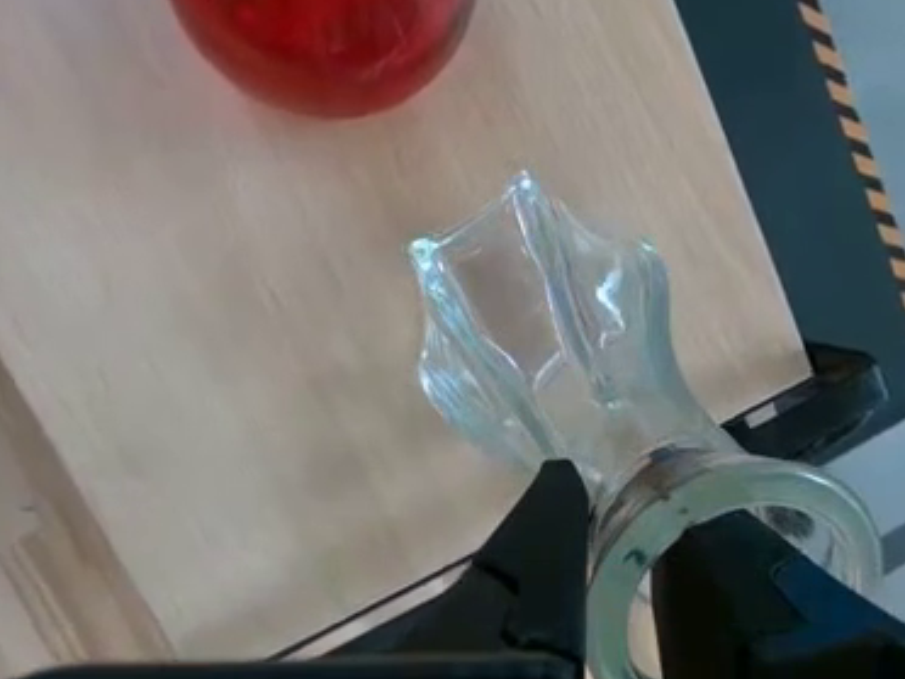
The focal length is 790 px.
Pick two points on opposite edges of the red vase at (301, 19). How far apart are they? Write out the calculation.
Physical size ≈ 6.0 cm
Edge pixels: (181, 19), (465, 19)
Size in the image = 465 − 181 = 284 px
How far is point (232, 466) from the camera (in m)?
0.205
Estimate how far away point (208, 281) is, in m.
0.198
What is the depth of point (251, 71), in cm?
16.7
